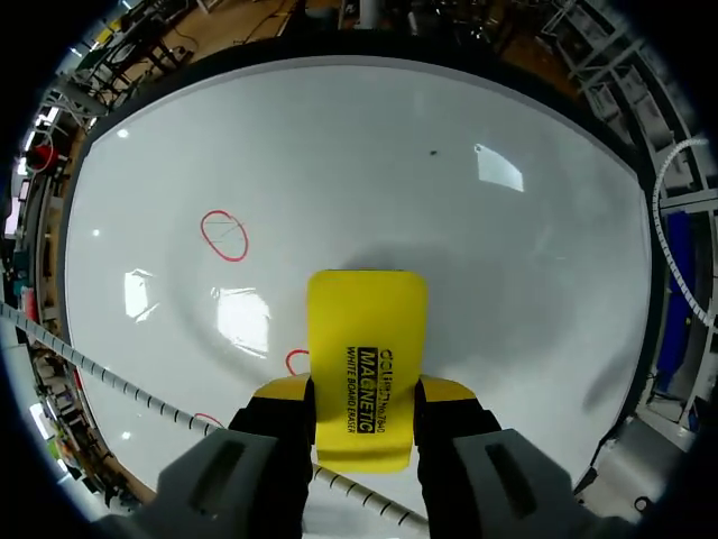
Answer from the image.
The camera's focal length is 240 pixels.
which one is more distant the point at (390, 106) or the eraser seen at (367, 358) Comparing how far the point at (390, 106) and the eraser seen at (367, 358) are from the camera, the farther is the point at (390, 106).
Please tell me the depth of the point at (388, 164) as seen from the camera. From the viewpoint of this photo, the point at (388, 164) is 13.3 centimeters away.
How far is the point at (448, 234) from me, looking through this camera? The distance between the lens and the point at (448, 234) is 13.4 centimeters.
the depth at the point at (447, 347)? The point at (447, 347) sits 13.5 centimeters from the camera.
